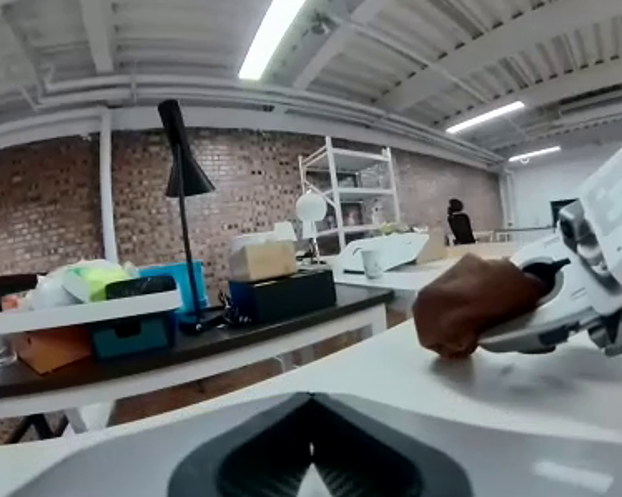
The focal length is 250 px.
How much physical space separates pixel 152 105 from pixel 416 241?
9.474ft

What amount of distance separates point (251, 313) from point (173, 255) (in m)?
2.17

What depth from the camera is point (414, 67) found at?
8.951ft

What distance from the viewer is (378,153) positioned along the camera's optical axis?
3.78m

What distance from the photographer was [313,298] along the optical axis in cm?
55.8

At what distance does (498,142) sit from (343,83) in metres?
4.01

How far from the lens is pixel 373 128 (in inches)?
145.76

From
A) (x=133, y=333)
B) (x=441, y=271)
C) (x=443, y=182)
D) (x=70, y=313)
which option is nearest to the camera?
(x=70, y=313)

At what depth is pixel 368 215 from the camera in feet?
11.47

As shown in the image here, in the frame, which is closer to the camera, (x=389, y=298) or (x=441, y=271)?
(x=389, y=298)

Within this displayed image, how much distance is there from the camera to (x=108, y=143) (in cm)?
194.2

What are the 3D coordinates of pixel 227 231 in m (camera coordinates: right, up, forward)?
(-0.886, 0.185, 2.593)

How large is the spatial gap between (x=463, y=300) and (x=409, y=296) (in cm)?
43.9

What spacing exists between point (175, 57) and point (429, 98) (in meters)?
3.45

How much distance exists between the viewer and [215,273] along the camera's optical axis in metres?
2.50

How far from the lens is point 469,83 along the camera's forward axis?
2982 mm

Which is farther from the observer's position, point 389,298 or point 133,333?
point 389,298

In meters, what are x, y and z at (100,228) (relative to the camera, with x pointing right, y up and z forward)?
(-1.992, 0.228, 1.981)

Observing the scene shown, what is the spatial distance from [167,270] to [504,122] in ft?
18.93

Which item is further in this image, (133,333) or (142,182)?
(142,182)

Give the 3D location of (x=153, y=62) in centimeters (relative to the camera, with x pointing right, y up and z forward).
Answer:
(-154.3, 190.9, 199.3)

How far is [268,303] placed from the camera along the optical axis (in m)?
0.50

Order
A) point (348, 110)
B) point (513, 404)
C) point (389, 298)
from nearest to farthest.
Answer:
point (513, 404), point (389, 298), point (348, 110)
